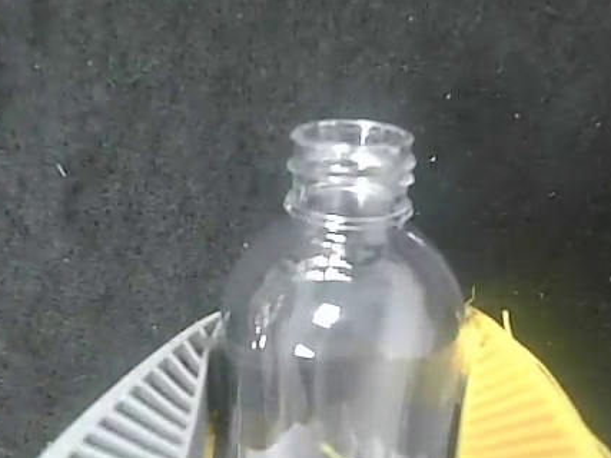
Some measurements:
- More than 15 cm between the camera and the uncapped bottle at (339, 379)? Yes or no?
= no
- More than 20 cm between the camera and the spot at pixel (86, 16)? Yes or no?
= no
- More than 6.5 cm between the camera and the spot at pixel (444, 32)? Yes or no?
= yes
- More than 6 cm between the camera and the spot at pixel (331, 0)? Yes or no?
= yes
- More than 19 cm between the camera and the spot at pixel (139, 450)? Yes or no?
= no
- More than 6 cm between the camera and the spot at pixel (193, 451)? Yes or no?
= yes
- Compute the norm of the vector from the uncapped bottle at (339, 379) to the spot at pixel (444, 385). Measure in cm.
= 1.8
